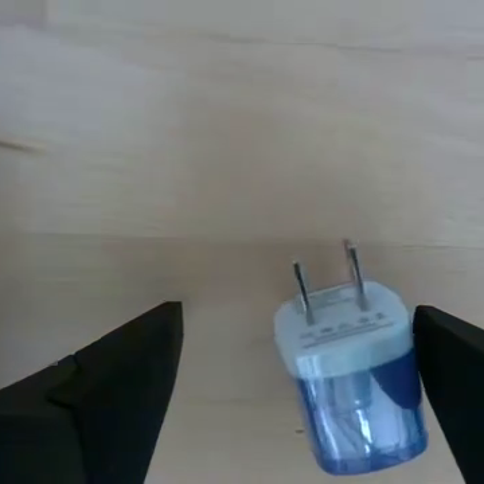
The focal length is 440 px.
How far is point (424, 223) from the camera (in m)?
0.115
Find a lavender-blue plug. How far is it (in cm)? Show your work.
Location: (350, 379)
Edges: (295, 379), (413, 338)
Size in the image = √((413 − 295)² + (379 − 338)²) = 125 px
True size ≈ 2.7 cm
Depth = focal length × true size / size in the image = 440 × 2.7 / 125 = 9.5 cm
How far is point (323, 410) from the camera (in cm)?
9.5
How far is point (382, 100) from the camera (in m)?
0.106
